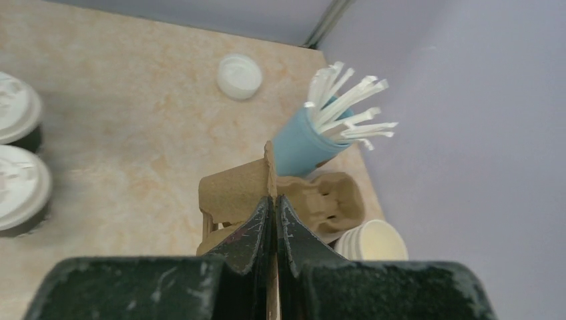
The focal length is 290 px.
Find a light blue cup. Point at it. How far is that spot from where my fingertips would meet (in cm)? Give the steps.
Where the fingertips would meet: at (275, 201), depth ≈ 14.9 cm
Light blue cup: at (303, 149), depth ≈ 48.9 cm
Forward = object depth - fingertip depth = 48.9 - 14.9 = 34.0 cm
Right of the fingertips ≈ 3.8 cm
Down from the fingertips ≈ -4.1 cm
Distance = √(forward² + right² + down²) = √(34.0² + 3.8² + (-4.1)²) = 34.5 cm
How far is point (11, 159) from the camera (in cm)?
28.9
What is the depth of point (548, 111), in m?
0.414
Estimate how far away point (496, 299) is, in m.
0.483
